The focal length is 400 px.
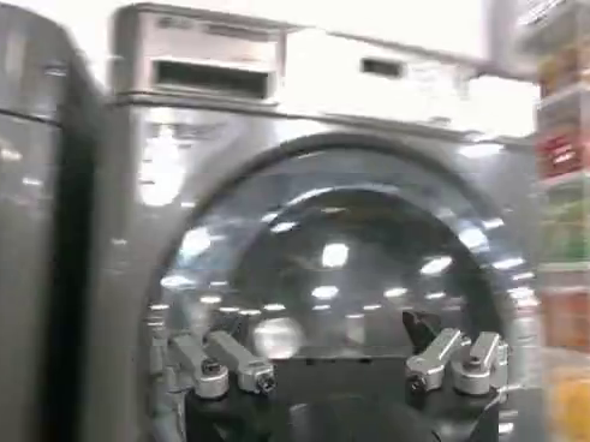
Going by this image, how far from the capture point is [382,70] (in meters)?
0.573

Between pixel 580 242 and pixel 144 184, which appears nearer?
pixel 144 184

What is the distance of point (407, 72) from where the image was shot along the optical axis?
0.584 m

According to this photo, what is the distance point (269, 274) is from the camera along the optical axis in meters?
0.527

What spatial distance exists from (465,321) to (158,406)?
1.445 feet

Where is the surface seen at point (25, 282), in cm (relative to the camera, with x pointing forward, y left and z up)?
(48.2, 32.1, -7.4)

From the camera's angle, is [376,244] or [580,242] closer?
[376,244]

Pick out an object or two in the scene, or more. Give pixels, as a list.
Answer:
- shut round glass door [331,264]

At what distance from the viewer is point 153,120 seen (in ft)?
1.631

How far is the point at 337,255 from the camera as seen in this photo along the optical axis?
0.565m

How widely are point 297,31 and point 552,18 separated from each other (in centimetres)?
143.2

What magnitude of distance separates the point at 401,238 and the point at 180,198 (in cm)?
31.7

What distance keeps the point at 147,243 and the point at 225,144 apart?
6.03 inches

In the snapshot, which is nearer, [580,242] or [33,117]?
[33,117]

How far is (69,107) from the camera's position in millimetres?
541

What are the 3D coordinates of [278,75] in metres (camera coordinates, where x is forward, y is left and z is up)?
(0.534, 0.022, 0.194)

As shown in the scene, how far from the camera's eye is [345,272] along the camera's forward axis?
0.569 m

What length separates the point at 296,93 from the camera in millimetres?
537
